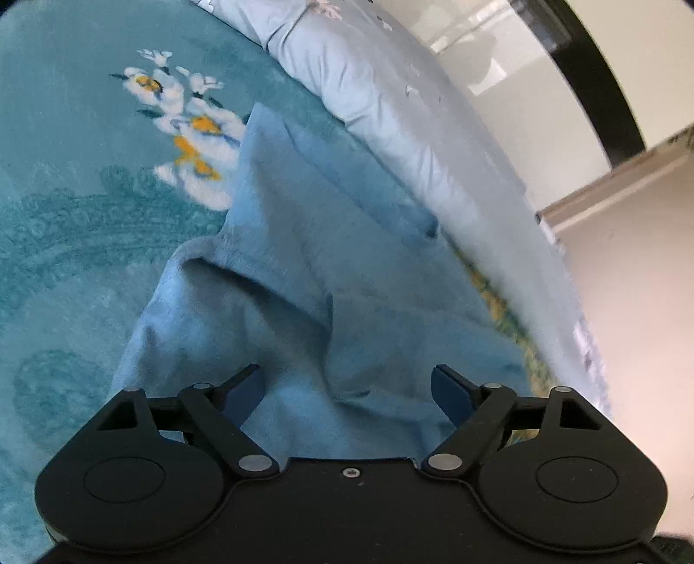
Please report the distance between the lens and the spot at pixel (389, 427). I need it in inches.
Approximately 7.5 inches
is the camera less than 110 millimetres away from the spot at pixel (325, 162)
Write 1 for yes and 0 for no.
0
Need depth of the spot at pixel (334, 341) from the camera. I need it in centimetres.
Approximately 18.3 centimetres
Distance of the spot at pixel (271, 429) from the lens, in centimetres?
Approximately 14.6 centimetres
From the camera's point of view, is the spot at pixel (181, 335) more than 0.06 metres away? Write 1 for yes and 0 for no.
1
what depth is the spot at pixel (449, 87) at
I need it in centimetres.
Approximately 81.0 centimetres
